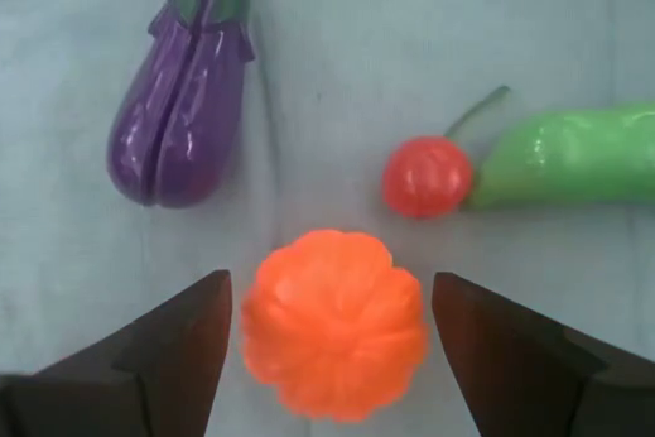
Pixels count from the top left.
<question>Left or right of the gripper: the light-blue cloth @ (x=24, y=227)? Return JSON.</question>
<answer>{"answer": "left"}</answer>
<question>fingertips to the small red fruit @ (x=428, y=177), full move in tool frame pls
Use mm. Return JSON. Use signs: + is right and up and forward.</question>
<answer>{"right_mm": 24, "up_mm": 29, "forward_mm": 13}</answer>
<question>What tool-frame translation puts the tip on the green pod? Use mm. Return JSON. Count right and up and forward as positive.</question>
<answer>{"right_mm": 65, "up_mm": 37, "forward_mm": 8}</answer>
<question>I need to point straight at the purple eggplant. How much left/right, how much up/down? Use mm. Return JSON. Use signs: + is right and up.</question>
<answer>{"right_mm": -41, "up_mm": 48}</answer>
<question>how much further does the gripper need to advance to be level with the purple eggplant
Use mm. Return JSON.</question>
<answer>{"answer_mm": 10}</answer>
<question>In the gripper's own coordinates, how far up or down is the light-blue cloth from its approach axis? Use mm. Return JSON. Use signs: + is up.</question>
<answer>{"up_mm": 8}</answer>
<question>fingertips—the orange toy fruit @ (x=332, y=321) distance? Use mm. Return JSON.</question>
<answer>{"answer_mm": 13}</answer>
